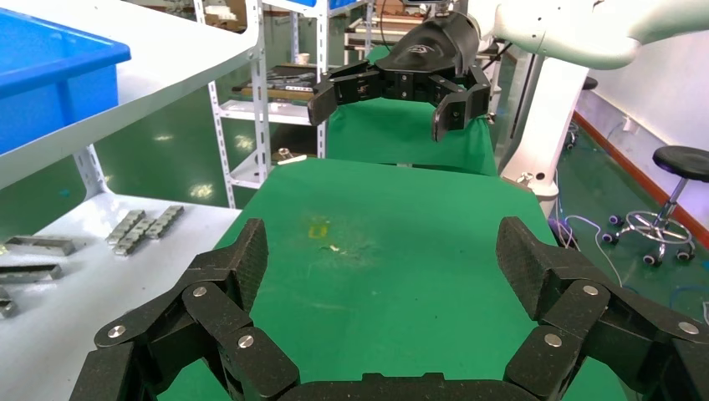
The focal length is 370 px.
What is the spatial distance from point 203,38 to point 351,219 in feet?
1.373

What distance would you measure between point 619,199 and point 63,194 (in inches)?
142.65

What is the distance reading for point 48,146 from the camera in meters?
0.326

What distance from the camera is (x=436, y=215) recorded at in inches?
27.98

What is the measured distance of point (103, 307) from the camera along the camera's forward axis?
651 millimetres

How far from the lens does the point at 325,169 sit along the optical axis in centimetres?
84.4

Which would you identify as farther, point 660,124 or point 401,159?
point 660,124

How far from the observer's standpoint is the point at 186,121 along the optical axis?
3.120m

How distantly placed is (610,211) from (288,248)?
247.4cm

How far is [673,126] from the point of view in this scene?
2.414 metres

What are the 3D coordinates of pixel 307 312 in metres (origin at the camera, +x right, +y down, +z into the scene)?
(-0.067, 0.150, 0.510)

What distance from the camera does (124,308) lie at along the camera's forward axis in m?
0.652

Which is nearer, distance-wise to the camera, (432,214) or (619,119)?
(432,214)

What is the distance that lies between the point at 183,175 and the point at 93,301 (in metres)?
1.909

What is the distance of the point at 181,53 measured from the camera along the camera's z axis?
0.574 m

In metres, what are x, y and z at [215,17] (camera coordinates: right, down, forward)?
(-1.924, -2.573, 4.962)

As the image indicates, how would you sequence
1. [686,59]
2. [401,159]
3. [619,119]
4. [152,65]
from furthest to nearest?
[619,119], [686,59], [401,159], [152,65]

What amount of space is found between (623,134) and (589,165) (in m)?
0.388

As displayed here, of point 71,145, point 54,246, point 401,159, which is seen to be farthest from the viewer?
point 401,159

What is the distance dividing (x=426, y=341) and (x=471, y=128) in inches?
40.61

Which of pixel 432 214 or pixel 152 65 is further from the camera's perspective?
pixel 432 214

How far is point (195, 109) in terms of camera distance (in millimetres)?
3343

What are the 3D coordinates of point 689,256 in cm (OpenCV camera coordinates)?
(182.5, 28.4, 197.1)
